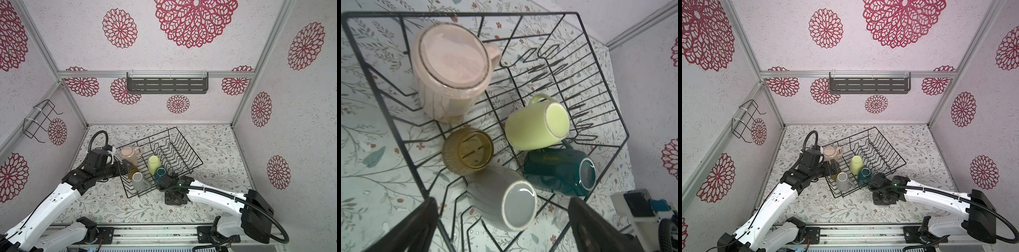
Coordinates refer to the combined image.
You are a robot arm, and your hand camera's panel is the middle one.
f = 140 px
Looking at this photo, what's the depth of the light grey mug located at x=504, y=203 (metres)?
Around 0.162 metres

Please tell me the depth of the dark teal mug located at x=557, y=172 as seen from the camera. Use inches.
Around 9.2 inches

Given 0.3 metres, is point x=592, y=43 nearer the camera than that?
Nope

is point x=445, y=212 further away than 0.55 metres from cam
Nope

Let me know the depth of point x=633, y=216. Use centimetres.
Around 21.9 centimetres

